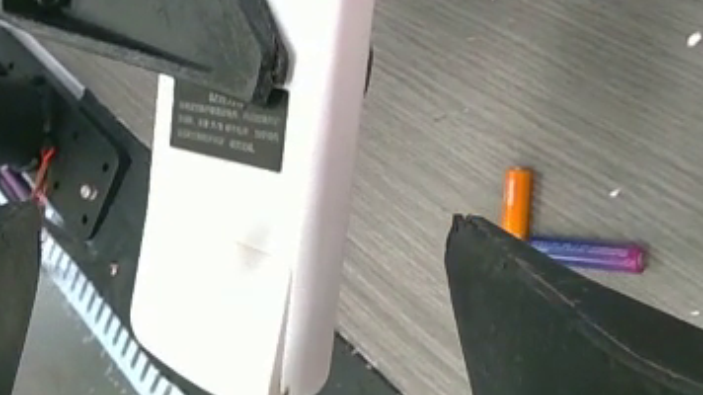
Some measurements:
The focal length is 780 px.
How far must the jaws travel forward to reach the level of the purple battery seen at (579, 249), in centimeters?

7.0

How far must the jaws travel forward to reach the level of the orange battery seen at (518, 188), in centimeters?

9.7

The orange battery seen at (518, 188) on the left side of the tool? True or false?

false

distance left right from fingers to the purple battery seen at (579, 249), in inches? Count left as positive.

-4.9

